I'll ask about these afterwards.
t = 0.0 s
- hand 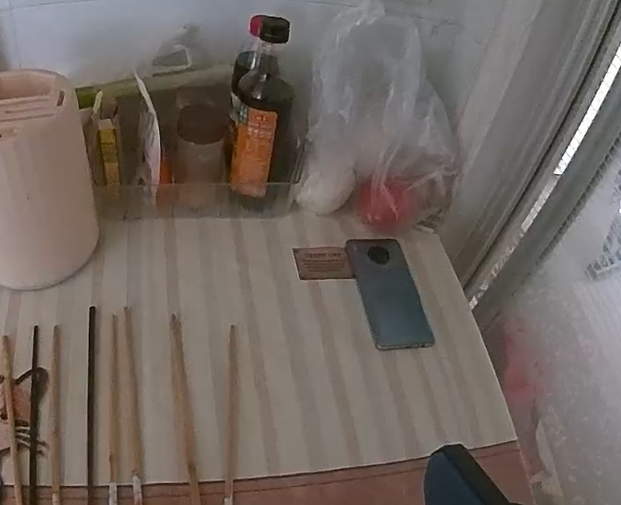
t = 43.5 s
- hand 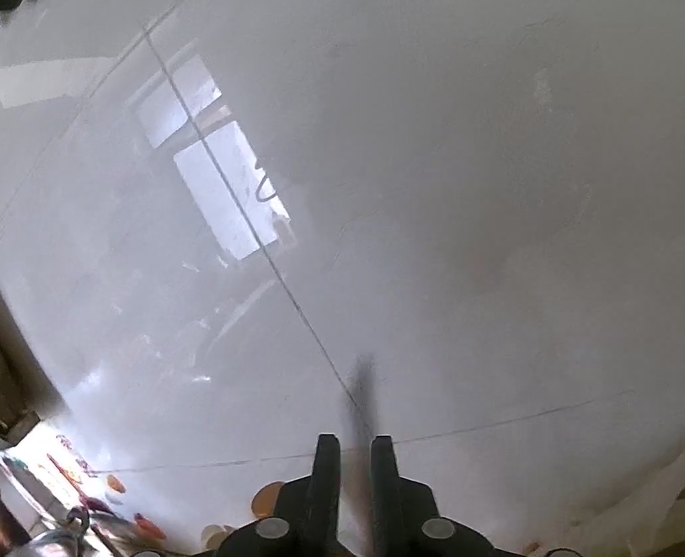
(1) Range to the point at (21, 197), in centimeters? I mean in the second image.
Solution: 26.7
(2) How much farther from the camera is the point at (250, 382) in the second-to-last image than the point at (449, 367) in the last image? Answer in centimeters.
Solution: 29.3
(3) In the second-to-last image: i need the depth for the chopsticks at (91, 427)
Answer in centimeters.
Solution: 43.1
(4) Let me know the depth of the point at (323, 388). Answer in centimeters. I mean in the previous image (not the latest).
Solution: 51.9
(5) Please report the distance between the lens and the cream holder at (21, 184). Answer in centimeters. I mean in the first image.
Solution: 41.6
